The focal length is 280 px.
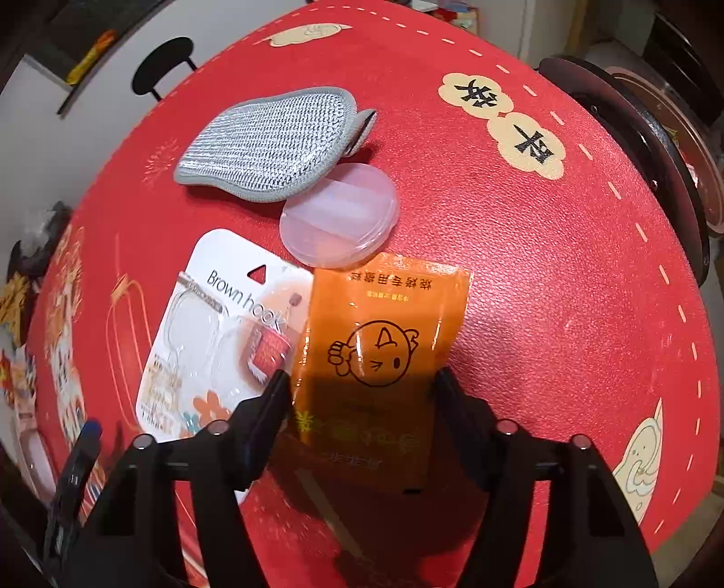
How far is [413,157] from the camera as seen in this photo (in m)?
0.14

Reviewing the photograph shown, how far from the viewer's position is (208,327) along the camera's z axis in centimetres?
14.8

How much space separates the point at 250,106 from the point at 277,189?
102 mm

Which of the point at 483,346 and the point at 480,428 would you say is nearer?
the point at 480,428

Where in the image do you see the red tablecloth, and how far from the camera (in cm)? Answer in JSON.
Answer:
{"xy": [543, 272], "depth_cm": 11.8}

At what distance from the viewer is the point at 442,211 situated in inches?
5.36

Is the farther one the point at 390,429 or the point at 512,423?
the point at 390,429

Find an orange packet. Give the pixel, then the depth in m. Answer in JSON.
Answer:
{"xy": [380, 344], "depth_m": 0.123}

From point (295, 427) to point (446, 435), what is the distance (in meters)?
0.07

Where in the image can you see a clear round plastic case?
(340,226)

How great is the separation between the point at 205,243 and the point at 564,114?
269 millimetres

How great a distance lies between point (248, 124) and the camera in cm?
15.4

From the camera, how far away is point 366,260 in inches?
5.27

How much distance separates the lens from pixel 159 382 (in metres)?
0.15

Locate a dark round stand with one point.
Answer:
(656, 136)

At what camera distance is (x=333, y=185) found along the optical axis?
5.48 inches

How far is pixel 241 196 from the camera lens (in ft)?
0.48

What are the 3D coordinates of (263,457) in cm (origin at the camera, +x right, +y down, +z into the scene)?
(-3.2, 5.1, 7.6)

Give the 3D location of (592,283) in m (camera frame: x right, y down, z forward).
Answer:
(0.124, -0.009, 0.110)

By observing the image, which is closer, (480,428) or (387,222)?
(480,428)

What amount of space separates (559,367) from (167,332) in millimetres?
232
